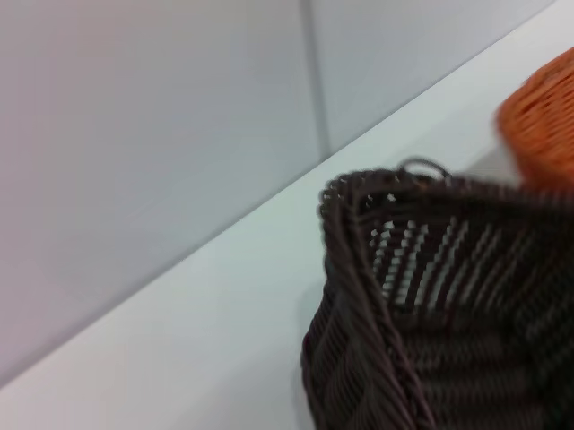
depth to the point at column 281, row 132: 20in
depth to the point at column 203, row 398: 15in
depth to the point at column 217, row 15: 16in
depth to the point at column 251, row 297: 18in
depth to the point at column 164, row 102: 16in
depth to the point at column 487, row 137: 21in
